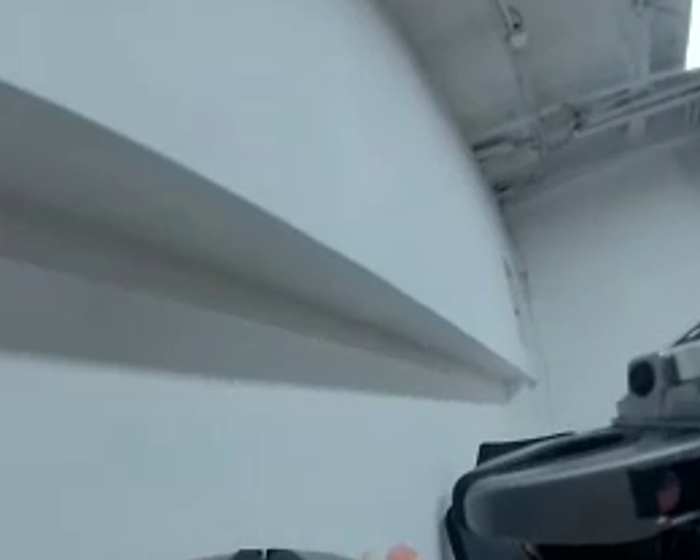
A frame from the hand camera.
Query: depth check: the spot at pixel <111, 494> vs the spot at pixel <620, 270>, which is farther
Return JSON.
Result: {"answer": "spot at pixel <620, 270>"}
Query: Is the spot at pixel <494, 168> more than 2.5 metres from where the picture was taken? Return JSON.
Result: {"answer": true}
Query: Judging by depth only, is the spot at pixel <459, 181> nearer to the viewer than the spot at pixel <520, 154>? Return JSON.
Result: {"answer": true}
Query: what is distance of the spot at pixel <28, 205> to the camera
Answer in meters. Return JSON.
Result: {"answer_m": 0.36}
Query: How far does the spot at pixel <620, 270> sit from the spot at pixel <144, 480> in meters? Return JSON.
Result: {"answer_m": 3.65}
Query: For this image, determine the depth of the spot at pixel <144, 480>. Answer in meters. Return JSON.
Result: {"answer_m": 0.38}
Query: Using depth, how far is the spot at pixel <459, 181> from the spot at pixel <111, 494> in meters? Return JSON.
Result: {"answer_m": 1.85}
